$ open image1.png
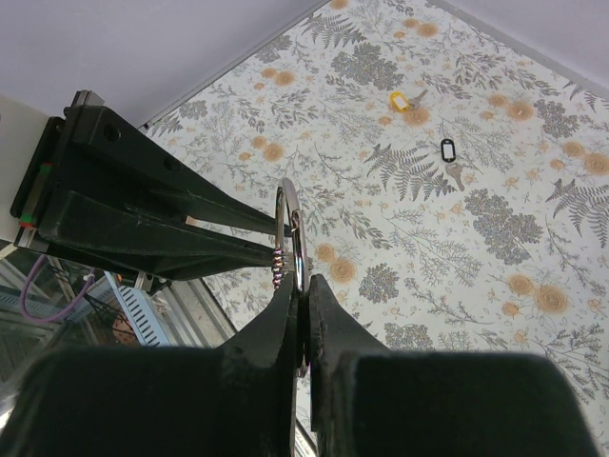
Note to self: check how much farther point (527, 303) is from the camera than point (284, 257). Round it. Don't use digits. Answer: Twenty-nine centimetres
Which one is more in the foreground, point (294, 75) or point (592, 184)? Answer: Point (592, 184)
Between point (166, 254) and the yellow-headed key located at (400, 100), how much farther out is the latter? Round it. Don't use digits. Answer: Forty-nine centimetres
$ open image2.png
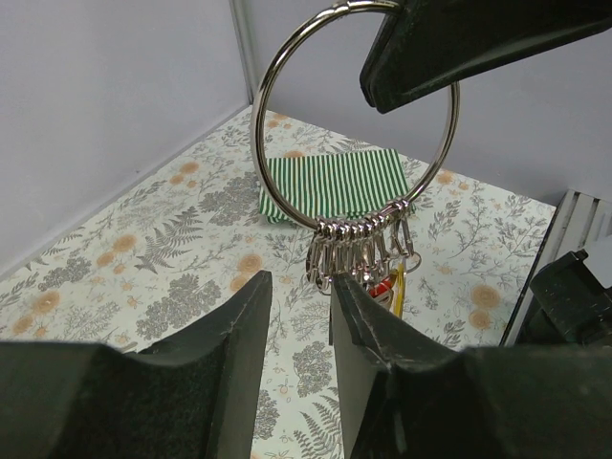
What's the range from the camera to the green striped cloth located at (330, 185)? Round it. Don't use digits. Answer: Sixty-nine centimetres
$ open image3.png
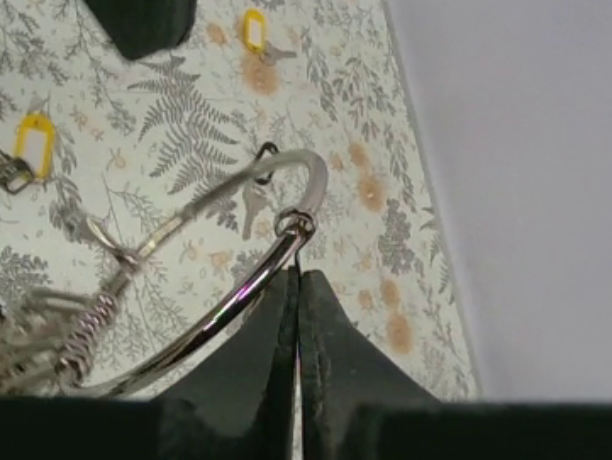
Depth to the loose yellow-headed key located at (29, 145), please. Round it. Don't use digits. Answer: Forty-four centimetres
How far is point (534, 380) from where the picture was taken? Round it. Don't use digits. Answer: Seventy-three centimetres
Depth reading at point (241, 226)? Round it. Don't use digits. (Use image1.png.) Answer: Twenty-three centimetres
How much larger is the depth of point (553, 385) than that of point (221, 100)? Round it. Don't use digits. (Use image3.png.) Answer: Fourteen centimetres
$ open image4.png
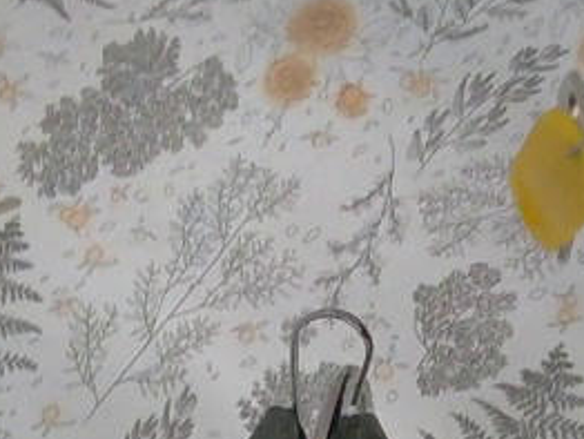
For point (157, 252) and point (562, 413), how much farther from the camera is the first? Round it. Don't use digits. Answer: Six centimetres
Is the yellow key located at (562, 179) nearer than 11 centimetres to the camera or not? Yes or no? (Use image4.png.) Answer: No
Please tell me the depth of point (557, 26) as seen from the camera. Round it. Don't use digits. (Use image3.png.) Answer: Sixty-nine centimetres
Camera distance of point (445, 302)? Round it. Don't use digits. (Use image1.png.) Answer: Fifty-three centimetres
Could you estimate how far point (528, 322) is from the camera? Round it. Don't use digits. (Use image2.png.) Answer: Forty-eight centimetres
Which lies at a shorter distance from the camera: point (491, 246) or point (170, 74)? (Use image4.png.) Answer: Point (491, 246)
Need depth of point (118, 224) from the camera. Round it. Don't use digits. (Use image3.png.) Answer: Forty-eight centimetres
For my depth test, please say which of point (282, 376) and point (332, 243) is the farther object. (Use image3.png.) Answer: Point (332, 243)
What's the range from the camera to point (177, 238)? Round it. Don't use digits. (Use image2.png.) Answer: Sixty-five centimetres
